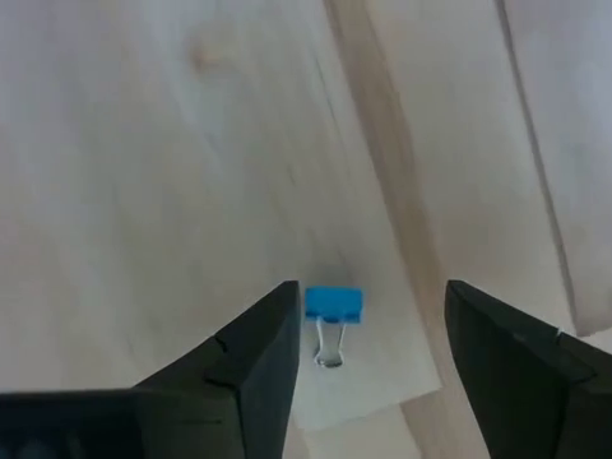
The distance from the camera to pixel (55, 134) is 11.5 cm.
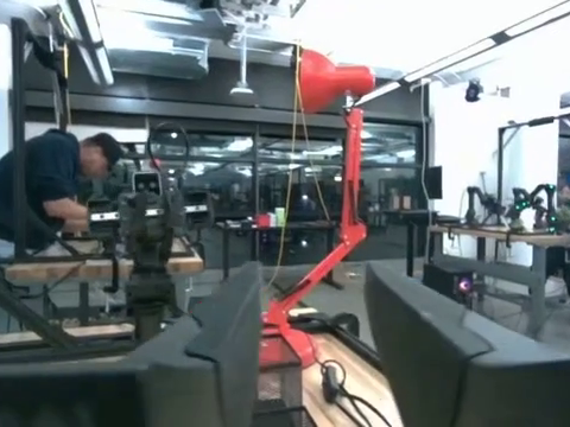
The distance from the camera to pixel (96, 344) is 70.3 cm.
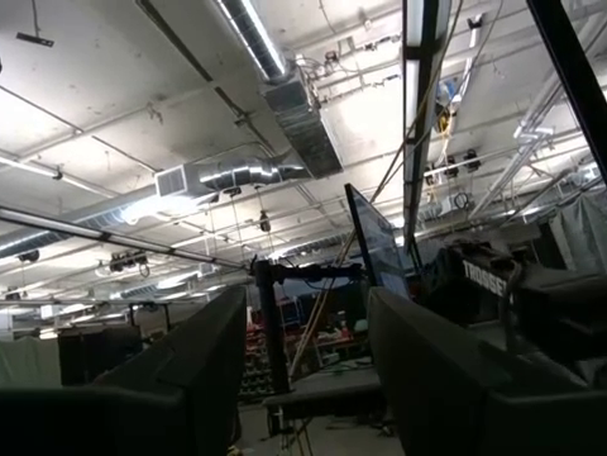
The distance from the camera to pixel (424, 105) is 239.7 cm.
